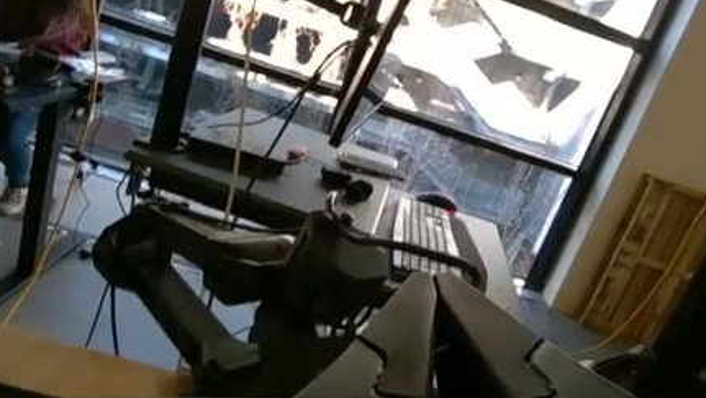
is pixel (320, 251) more distant from the lens than pixel (72, 51) Nope.
Which one is less deep in the scene, pixel (372, 171) or pixel (565, 51)? Tell me briefly. Comparing how far pixel (372, 171) and pixel (565, 51) are from the camera, the nearer is pixel (372, 171).
Pixel (72, 51) and pixel (331, 36): distance? [feet] Round it. Tell me briefly. A straight line from pixel (72, 51) to pixel (331, 36) would be 5 ft long.
